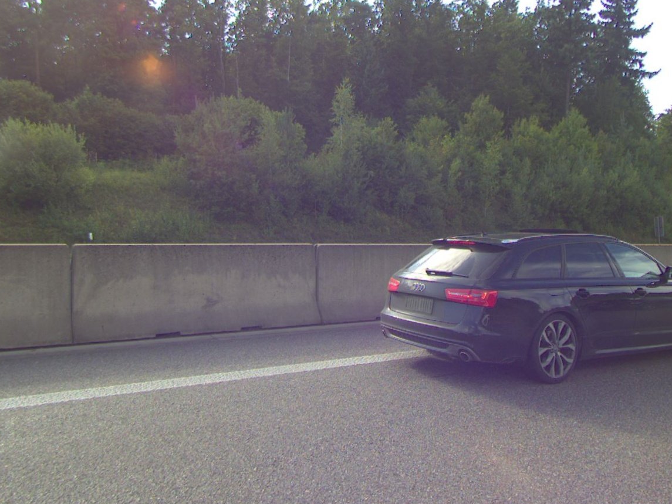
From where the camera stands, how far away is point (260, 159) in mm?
34797

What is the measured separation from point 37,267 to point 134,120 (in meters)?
34.1

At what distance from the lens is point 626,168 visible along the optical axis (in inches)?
2018

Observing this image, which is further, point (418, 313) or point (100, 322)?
point (100, 322)

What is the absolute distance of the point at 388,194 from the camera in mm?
38642

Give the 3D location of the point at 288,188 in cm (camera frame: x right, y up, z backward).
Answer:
(-278, 353, -3326)

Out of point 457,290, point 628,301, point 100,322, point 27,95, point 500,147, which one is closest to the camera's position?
point 457,290

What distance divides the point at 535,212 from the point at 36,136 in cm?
3605

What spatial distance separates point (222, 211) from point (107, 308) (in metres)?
24.4

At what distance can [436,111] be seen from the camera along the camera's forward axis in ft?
208

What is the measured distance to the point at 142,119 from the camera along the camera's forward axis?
3823cm

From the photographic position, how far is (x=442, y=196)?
40.4 metres

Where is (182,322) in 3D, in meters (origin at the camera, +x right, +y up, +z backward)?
(-2.04, -0.89, -7.62)

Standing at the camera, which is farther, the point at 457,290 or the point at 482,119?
the point at 482,119

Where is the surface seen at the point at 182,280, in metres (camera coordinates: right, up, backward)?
(-2.07, -0.38, -7.75)

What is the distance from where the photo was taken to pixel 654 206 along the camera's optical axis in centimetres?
5352

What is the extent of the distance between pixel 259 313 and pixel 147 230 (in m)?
21.1

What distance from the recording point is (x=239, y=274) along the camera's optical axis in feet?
26.9

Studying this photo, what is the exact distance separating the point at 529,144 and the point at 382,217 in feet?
68.7

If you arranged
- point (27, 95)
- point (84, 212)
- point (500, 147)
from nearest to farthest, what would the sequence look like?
point (84, 212)
point (27, 95)
point (500, 147)

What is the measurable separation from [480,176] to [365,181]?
9.49 metres

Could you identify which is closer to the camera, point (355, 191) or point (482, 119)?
point (355, 191)

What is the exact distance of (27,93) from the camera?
1361 inches
